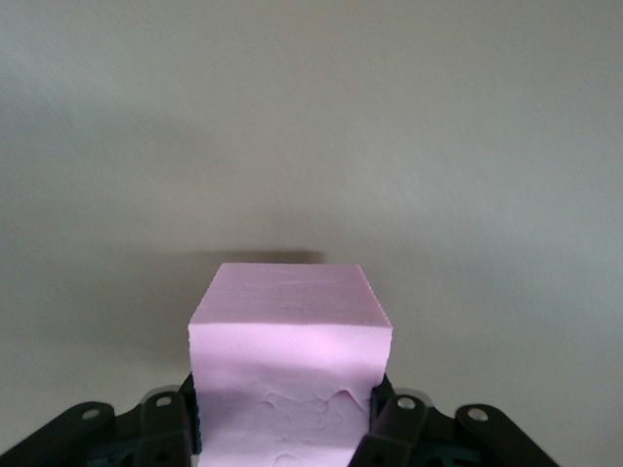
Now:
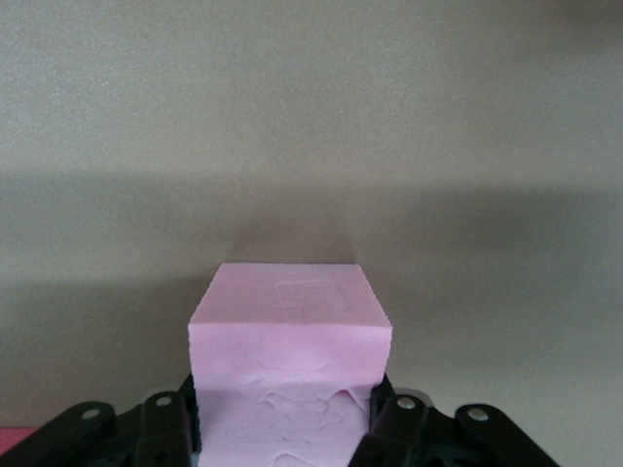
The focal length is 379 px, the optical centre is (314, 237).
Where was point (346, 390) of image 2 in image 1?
moved
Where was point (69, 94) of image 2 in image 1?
out of view
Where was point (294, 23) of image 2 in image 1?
out of view
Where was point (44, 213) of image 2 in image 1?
out of view
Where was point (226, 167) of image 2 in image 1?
out of view
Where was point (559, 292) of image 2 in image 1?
out of view
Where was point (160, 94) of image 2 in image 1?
out of view
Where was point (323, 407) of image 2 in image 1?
moved
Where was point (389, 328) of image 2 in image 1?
moved
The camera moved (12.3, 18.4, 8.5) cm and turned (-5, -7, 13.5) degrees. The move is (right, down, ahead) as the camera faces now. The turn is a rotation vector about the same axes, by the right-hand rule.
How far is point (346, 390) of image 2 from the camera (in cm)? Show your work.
In image 1: it moved, so can't triangulate
Depth by eye ~ 11.5 cm
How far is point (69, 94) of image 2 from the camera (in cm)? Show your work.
In image 1: out of view, so can't triangulate
Depth by eye ~ 14.5 cm
